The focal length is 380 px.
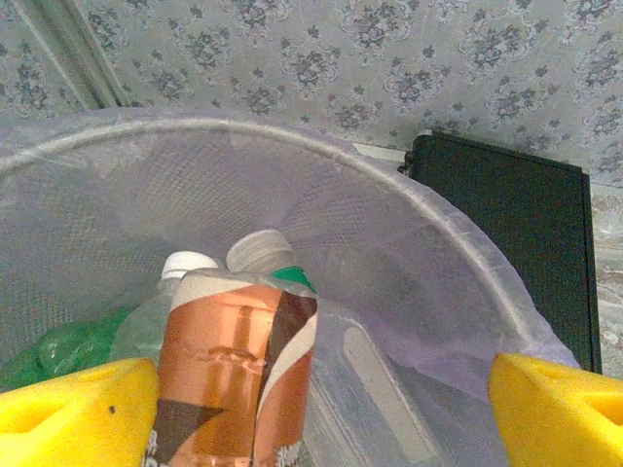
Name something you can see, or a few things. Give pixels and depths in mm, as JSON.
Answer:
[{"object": "bin", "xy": [409, 225], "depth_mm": 163}, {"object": "brown bottle", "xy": [234, 369], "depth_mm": 131}]

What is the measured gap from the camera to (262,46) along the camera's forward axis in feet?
1.304

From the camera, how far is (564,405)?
65 mm

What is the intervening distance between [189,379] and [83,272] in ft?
0.382

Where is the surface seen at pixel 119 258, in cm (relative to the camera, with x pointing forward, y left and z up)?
(21.4, 11.1, -1.4)

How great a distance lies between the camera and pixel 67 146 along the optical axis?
15.1cm

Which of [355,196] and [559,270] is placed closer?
[355,196]

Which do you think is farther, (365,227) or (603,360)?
(603,360)

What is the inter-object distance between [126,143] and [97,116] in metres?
0.015

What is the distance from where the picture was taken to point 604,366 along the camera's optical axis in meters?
0.416

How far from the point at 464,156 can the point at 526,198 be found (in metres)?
0.081

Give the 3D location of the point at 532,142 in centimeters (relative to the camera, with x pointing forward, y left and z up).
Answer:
(47.6, -27.3, 11.5)

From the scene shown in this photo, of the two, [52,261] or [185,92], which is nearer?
[52,261]

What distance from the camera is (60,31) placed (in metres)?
0.386

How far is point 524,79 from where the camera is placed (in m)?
0.391

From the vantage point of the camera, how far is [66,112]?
436 millimetres

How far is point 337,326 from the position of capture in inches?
7.67

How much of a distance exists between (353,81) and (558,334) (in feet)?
1.090
